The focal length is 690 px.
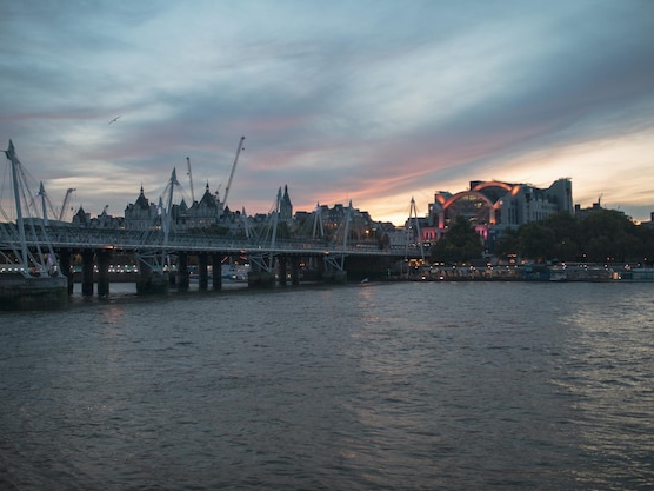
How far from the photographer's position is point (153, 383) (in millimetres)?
25322

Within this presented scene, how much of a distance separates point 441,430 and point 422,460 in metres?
2.63

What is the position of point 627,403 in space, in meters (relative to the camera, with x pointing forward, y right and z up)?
(21.56, 9.37, -4.92)

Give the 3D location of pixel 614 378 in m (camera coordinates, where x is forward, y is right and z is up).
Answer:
(25.94, 10.79, -4.99)

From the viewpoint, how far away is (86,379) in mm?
26250

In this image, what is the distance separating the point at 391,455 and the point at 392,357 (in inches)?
610

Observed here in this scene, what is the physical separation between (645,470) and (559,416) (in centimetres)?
477

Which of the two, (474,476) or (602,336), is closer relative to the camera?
(474,476)

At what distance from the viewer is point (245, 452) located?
16649mm

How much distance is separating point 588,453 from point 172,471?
963cm

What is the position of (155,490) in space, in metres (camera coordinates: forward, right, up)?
(14.11, -3.50, -5.01)

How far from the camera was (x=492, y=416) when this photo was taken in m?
19.8

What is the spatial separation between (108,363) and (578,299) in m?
57.1

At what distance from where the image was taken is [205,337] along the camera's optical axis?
40.6 meters

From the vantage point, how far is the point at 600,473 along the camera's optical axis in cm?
1486

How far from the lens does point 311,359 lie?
1225 inches

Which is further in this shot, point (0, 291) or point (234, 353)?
point (0, 291)

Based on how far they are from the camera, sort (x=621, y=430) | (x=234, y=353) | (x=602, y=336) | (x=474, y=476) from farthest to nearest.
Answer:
(x=602, y=336)
(x=234, y=353)
(x=621, y=430)
(x=474, y=476)

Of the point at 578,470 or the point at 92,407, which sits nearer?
the point at 578,470

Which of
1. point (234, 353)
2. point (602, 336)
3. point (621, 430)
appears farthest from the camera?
point (602, 336)

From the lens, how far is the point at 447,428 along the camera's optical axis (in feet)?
61.0

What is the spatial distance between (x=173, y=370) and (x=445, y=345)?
48.1 ft

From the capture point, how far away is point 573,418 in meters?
19.5
